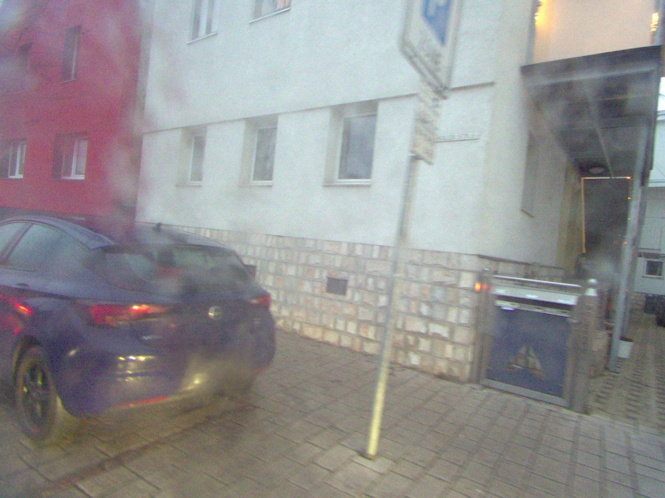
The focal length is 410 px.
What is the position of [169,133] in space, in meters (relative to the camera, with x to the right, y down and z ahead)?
(-3.40, -2.33, 8.88)

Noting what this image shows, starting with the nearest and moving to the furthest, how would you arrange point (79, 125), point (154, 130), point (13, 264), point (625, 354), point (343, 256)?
1. point (13, 264)
2. point (343, 256)
3. point (625, 354)
4. point (154, 130)
5. point (79, 125)

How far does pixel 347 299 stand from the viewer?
19.1 ft

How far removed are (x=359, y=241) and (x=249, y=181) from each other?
9.27ft

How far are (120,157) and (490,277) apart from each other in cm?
907

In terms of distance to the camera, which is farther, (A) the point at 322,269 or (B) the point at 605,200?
(B) the point at 605,200

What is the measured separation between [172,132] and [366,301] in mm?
5844

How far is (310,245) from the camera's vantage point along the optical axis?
6.29m

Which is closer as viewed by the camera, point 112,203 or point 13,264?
point 13,264

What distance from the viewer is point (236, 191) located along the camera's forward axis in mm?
7437

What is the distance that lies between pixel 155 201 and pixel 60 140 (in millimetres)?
5032

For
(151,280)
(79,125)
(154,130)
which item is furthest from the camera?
(79,125)

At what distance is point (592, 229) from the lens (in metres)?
11.2

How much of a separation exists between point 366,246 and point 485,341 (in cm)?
195

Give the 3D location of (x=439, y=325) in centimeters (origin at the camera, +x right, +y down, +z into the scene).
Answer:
(132, 91, 493)

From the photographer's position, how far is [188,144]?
8.76 metres

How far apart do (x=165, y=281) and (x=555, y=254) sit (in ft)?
26.5

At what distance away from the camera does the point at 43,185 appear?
477 inches

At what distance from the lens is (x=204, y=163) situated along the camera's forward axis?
9.03 metres

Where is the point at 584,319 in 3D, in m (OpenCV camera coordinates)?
(2.66, 0.71, 4.16)

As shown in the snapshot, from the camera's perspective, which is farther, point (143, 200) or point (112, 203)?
point (112, 203)

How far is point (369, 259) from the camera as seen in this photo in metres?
5.65

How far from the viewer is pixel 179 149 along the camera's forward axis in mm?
8637
